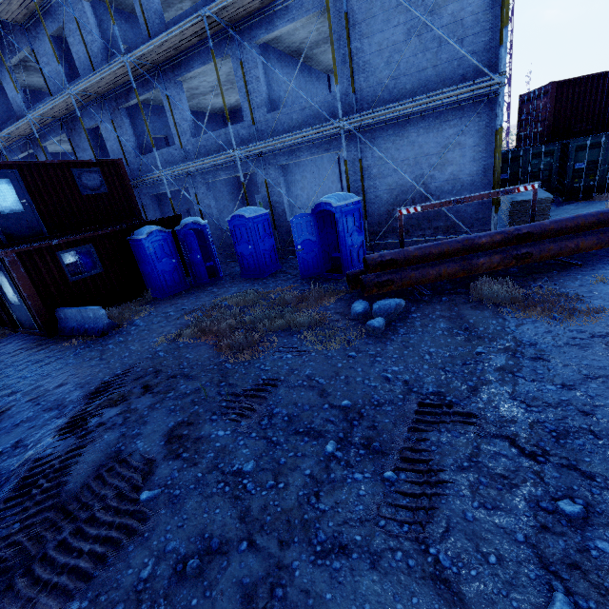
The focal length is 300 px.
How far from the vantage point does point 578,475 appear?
9.23 ft

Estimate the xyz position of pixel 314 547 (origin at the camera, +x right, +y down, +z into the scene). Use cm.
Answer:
(9, 211, 264)

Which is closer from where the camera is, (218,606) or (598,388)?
(218,606)

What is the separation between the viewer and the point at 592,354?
14.0 ft

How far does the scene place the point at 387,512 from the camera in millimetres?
2805

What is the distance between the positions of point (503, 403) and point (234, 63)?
13.6 metres

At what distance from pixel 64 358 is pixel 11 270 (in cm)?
311

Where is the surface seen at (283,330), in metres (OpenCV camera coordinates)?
(-0.47, 0.58, 6.70)

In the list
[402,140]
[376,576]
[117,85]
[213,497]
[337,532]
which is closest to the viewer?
[376,576]

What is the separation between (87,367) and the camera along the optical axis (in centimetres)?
670

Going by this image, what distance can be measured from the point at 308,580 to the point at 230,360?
3.90 metres

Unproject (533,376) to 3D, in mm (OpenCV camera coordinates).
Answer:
(3062, 961, 4074)

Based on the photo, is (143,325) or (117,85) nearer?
(143,325)

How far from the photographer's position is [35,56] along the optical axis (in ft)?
50.1

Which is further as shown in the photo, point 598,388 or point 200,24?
point 200,24

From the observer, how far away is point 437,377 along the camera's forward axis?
440 cm

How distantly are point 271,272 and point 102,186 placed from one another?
7974 millimetres

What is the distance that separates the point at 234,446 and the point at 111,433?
6.82 feet

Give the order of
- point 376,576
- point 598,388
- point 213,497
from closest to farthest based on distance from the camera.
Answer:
point 376,576
point 213,497
point 598,388

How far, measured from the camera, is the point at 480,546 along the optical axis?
7.94 ft

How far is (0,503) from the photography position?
3.68 meters

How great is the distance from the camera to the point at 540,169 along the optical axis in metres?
14.0

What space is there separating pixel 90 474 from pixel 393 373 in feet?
14.3
